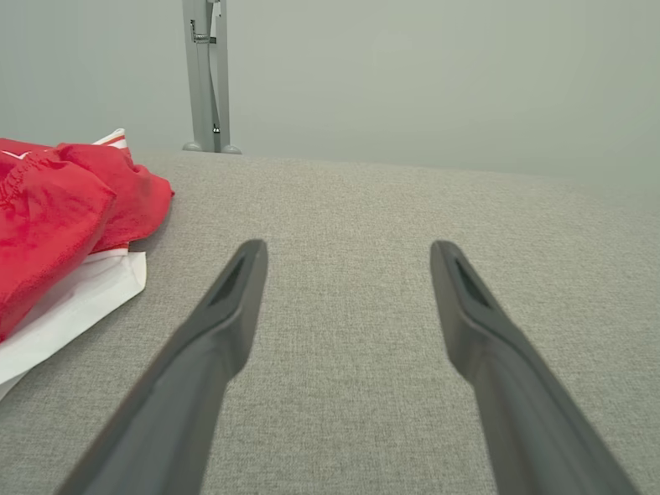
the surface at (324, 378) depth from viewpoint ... 210mm
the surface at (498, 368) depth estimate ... 69mm
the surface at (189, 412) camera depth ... 65mm
